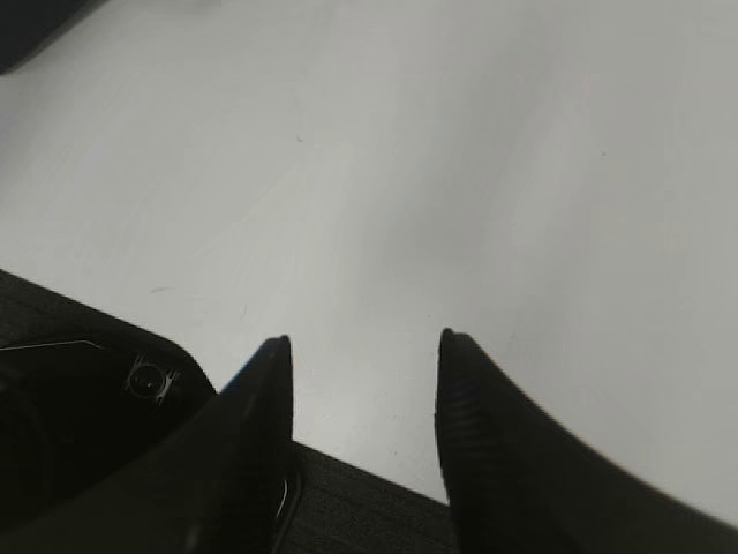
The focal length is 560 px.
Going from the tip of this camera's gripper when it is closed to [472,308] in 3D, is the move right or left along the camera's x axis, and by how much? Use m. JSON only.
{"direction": "right", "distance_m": 0.061}

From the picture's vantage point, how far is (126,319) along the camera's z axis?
323 mm

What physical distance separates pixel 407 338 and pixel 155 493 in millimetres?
267

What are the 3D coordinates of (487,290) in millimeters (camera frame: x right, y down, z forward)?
(69, 20, 336)

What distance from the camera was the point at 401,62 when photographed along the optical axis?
0.36m

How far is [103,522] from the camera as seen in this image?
0.06 m

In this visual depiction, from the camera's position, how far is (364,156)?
347 mm

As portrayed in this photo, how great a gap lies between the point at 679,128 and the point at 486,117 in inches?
4.86

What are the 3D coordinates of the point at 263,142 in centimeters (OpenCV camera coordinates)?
(-6.6, -6.9, 34.5)

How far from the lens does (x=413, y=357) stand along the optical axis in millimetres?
328

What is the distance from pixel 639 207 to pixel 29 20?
0.38 meters

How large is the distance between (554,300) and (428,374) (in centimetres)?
8.7

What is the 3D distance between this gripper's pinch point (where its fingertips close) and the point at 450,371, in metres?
0.02

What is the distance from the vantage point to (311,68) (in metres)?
0.35

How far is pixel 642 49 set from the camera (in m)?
0.37

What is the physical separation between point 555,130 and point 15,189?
32.6cm

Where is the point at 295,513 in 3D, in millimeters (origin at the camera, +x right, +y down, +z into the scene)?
(-42, 142, 315)

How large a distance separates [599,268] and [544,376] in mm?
73

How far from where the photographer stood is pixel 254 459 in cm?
8.3

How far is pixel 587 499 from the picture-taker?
2.58 inches

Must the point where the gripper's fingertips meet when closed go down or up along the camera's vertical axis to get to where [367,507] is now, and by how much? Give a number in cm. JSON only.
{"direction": "down", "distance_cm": 11.4}

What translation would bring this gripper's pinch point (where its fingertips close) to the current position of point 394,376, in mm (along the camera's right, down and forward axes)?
(15, 44, 204)
